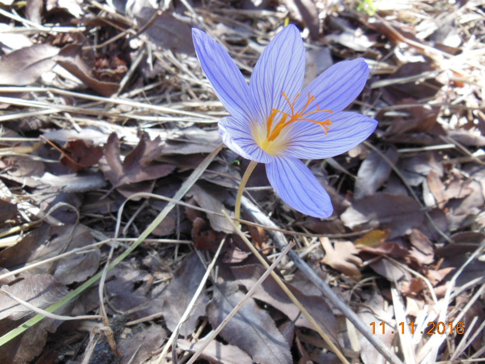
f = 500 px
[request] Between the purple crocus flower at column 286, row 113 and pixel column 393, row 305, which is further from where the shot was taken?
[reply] Pixel column 393, row 305
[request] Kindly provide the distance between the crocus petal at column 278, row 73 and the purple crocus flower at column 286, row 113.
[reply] About 0.015 m
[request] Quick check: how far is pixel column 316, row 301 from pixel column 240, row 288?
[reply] About 0.028 m
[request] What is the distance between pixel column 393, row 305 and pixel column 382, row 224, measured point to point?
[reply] About 0.034 m
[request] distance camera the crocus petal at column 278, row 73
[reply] About 0.168 m
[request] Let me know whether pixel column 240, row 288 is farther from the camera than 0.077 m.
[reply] Yes
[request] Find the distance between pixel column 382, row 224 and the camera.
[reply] About 0.210 m
